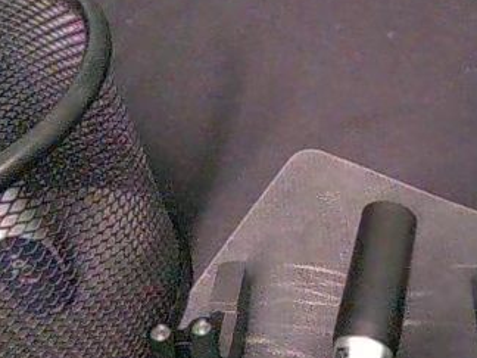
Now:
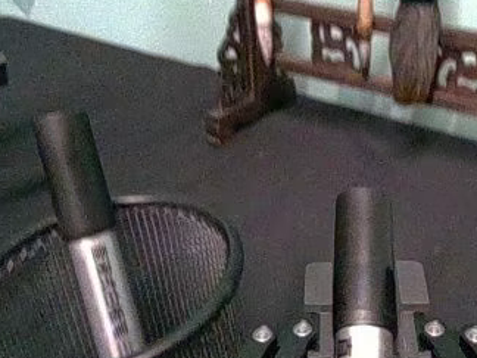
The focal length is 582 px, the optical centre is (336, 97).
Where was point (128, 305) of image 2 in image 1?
out of view
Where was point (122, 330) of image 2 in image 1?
out of view
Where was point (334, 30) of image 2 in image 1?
out of view
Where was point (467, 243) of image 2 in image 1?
[427, 26]
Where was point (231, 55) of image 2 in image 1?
out of view
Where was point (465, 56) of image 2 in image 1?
out of view
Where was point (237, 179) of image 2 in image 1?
out of view
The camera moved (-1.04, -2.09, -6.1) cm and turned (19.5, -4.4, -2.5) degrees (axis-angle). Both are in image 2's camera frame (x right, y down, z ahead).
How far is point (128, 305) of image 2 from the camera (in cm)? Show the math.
Match in image 1: out of view, so can't triangulate
Estimated depth ≈ 20.5 cm
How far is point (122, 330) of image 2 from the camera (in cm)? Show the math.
Match in image 1: out of view, so can't triangulate
Estimated depth ≈ 20.2 cm
